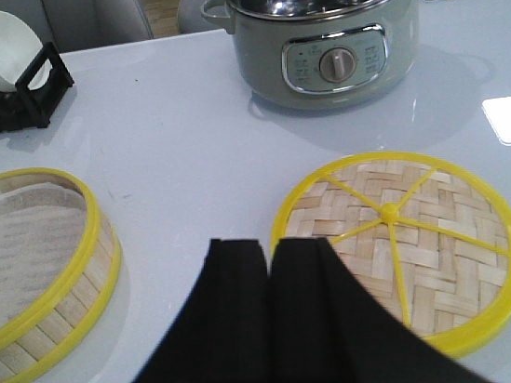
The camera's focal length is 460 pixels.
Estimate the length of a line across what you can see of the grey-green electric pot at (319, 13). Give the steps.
True size ≈ 25.1 cm
Edges: (212, 23), (418, 23)
Apparent size = 418 − 212 = 206 px
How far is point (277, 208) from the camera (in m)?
0.485
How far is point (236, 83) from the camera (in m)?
0.678
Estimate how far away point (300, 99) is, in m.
0.556
